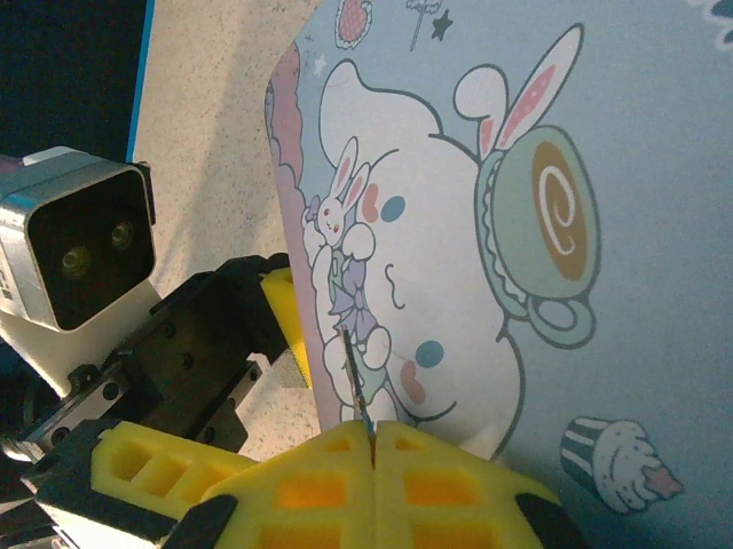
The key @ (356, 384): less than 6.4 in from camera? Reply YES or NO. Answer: YES
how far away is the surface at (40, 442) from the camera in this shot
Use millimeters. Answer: Along the camera's viewing axis, the surface at (40, 442) is 133 mm out.
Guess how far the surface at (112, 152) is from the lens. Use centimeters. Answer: The distance between the lens and the surface at (112, 152) is 62.8 cm.
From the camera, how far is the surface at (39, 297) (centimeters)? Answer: Seen from the camera, the surface at (39, 297) lies at a depth of 12.4 cm.
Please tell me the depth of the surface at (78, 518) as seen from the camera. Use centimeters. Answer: The distance between the lens and the surface at (78, 518) is 10.2 cm.
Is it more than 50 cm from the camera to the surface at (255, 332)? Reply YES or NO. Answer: NO
